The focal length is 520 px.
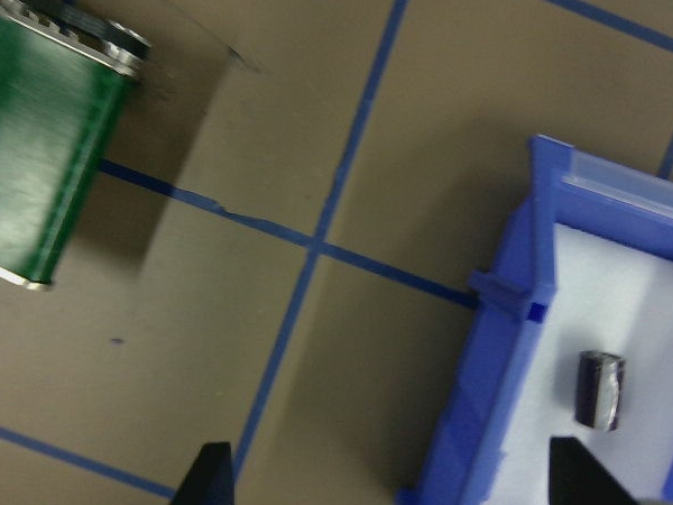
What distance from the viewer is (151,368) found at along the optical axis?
1.407 feet

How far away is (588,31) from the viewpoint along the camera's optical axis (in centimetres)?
39.3

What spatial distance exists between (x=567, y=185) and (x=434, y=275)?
0.412ft

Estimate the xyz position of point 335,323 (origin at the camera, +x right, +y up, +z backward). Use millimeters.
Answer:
(0, -58, -420)

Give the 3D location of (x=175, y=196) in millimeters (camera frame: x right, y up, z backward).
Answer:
(-127, 44, -414)

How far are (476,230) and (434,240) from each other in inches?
1.33

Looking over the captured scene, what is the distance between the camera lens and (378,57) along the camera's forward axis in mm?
400

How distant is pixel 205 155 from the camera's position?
1.345 ft

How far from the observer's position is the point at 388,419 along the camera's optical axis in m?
0.426

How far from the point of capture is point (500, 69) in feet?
1.306

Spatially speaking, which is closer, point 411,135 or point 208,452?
point 208,452

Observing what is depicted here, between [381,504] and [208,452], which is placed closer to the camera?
[208,452]

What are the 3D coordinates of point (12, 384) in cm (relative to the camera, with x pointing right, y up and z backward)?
(-26.7, -10.9, -43.4)

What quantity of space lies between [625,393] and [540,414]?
71mm

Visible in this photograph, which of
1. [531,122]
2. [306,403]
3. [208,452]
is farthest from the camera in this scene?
[306,403]

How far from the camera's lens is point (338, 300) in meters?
0.419

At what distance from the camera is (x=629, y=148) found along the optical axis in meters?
0.400

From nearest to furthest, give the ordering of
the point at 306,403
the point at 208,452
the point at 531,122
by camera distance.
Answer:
the point at 208,452 < the point at 531,122 < the point at 306,403

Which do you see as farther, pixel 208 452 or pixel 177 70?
pixel 177 70

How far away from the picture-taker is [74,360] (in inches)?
16.94

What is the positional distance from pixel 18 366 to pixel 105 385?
7.4cm

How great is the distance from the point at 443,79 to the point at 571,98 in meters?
0.101

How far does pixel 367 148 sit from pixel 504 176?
0.110 meters
